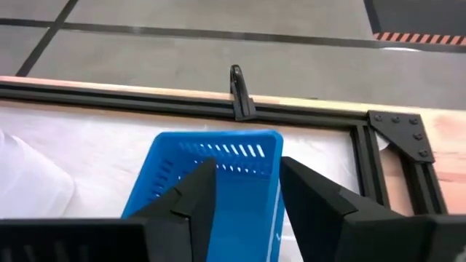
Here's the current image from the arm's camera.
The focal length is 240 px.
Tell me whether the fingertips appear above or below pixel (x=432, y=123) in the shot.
below

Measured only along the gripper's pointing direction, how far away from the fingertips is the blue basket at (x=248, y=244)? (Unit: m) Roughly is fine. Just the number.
0.08

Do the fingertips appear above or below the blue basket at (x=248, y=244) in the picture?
above

